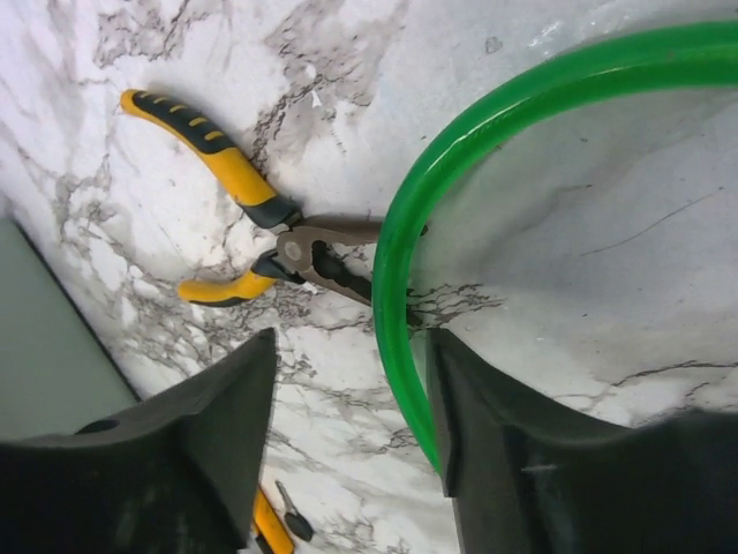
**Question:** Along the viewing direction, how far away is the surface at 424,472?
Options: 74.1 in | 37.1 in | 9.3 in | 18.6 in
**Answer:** 9.3 in

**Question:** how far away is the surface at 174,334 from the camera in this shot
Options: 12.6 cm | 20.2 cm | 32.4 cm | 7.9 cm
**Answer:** 32.4 cm

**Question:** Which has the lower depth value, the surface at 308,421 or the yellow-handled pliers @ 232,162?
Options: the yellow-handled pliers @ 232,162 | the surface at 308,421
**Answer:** the yellow-handled pliers @ 232,162

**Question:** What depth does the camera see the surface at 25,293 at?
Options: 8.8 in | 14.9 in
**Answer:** 14.9 in

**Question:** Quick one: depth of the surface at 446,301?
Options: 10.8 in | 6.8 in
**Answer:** 6.8 in

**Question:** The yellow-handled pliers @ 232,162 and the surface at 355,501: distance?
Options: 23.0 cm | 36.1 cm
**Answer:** 23.0 cm

